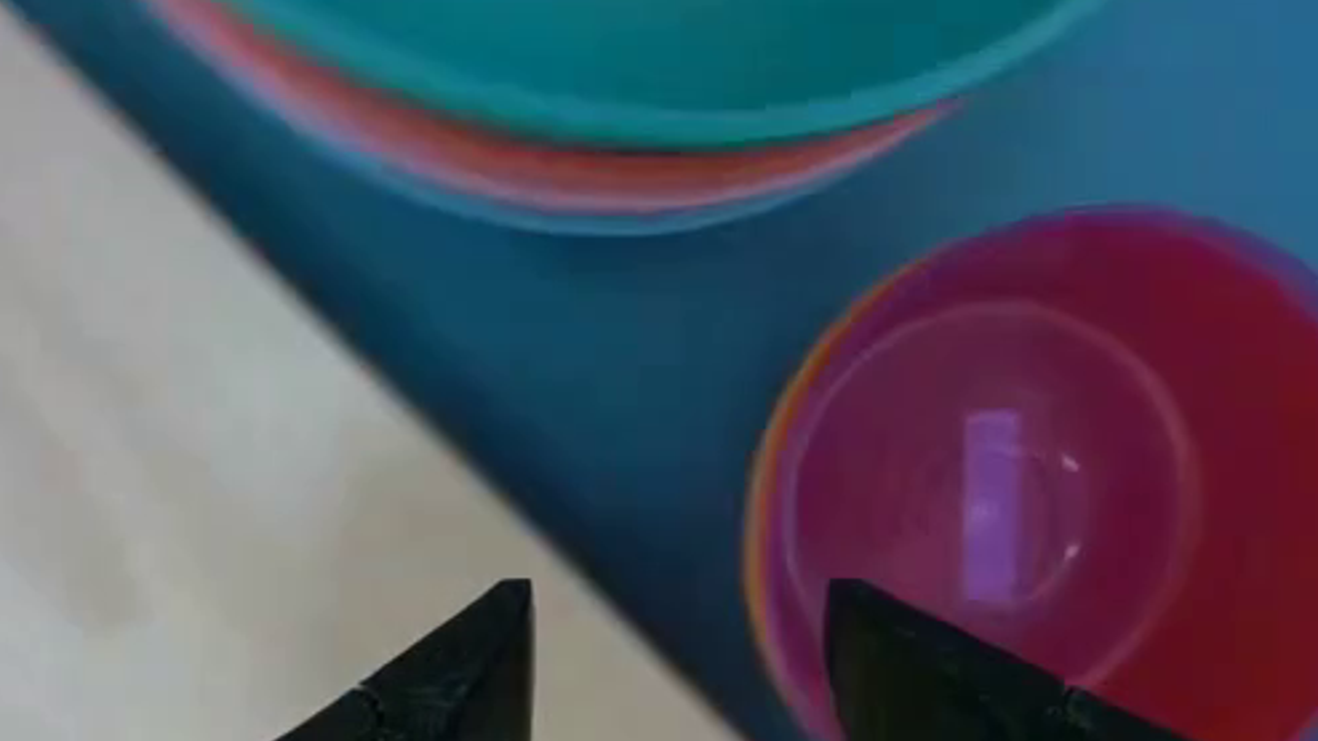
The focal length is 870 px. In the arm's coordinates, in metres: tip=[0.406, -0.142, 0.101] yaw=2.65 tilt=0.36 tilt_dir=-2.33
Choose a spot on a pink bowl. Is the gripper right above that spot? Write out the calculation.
Pink bowl: pixel (1076, 489)
Going straight down, the gripper lands at: (610, 552)
Offset right in the picture ≈ 0.098 m
Offset up in the picture ≈ 0.015 m
Picture right, in the arm's axes = (cos(yaw), sin(yaw)) = (cos(2.65), sin(2.65)) = (-0.882, 0.472)
Picture up, in the arm's axes = (-sin(yaw), cos(yaw)) = (-0.472, -0.882)
Move = offset right × picture right + offset up × picture up = 0.098 × (-0.882, 0.472) + 0.015 × (-0.472, -0.882) = (-0.094, 0.033) m
New position = tip + move = (0.406, -0.142) + (-0.094, 0.033) = (0.312, -0.109) m
Distance to move = √((-0.094)² + 0.033²) = 0.100 m
Lined up (within 0.02 m)? 0.100 ≥ 0.02, so no
